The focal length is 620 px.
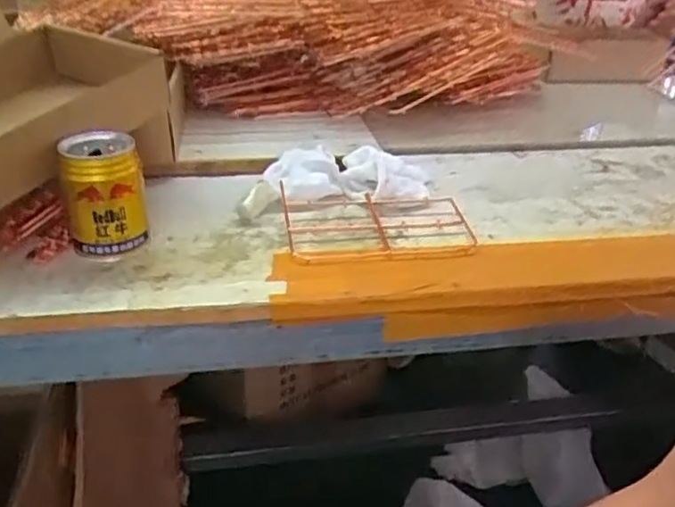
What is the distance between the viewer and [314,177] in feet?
1.99

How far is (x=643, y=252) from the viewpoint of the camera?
0.56 meters

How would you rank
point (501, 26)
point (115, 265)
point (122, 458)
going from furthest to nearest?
point (122, 458)
point (501, 26)
point (115, 265)

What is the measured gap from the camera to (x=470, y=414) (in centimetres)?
112.6

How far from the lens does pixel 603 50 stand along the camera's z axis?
95.8cm

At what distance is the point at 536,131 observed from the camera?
961mm

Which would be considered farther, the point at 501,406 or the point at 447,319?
the point at 501,406

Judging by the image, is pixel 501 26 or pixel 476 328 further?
pixel 501 26

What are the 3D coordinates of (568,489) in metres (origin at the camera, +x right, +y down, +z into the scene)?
(0.415, 0.423, 1.116)

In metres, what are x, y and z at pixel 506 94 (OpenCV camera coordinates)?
(0.234, -0.221, 0.864)

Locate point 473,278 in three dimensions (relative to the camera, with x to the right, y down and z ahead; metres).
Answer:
(0.112, 0.020, 0.513)

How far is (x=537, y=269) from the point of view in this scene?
52.6 centimetres

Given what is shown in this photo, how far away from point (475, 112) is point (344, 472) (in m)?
0.64

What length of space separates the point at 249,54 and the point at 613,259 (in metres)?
0.49

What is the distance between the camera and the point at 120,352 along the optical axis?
48.2 cm

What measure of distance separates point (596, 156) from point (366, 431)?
61.9 centimetres

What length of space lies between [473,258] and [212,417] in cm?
67.2

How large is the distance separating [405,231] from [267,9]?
0.32 meters

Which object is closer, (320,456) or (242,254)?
(242,254)

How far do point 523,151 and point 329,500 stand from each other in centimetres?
67.2

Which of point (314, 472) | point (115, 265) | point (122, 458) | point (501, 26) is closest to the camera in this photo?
point (115, 265)

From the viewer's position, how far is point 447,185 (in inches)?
25.94

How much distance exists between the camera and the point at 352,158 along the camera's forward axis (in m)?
0.66
